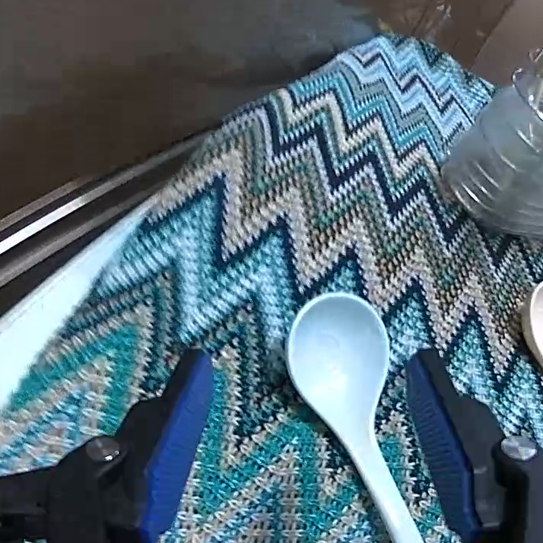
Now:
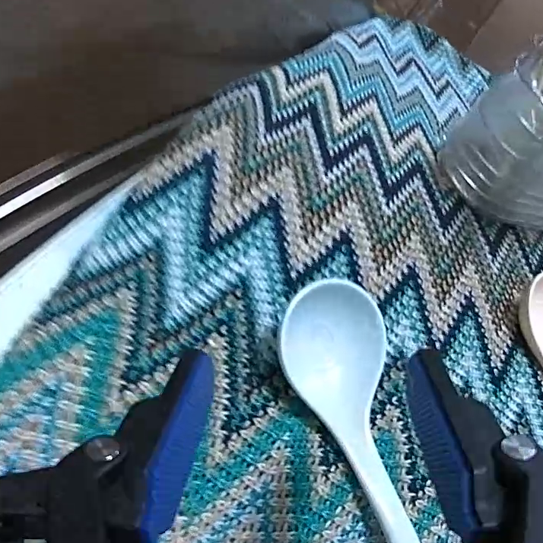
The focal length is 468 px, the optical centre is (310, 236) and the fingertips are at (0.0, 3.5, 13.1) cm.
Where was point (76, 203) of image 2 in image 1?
[94, 225]
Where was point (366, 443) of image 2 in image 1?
[371, 447]
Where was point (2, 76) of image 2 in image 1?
[23, 103]
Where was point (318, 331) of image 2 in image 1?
[325, 341]
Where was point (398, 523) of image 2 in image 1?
[402, 523]
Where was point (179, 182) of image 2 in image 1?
[191, 204]
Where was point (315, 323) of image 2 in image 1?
[322, 333]
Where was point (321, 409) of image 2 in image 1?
[327, 415]
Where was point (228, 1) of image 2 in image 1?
[236, 25]
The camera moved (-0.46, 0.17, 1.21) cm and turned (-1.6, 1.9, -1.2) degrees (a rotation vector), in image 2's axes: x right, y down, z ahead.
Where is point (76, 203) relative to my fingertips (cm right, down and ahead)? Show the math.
In image 1: (94, 225)
Lens distortion: too large to triangulate
Depth ≈ 25.3 cm
Right of the camera ≈ -14.0 cm
Down from the camera ≈ -1.9 cm
From the fingertips = (right, down, depth) − fingertips = (-14.0, -1.9, 25.3) − (0.0, 3.5, 13.1) = (-14.0, -5.4, 12.2) cm
Between the fingers? no
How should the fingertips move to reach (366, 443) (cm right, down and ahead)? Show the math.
In image 1: (371, 447)
Lens distortion: too large to triangulate
Depth ≈ 16.8 cm
Right of the camera ≈ 2.1 cm
Down from the camera ≈ 8.1 cm
From the fingertips = (right, down, depth) − fingertips = (2.1, 8.1, 16.8) − (0.0, 3.5, 13.1) = (2.1, 4.6, 3.7) cm
Between the fingers? no
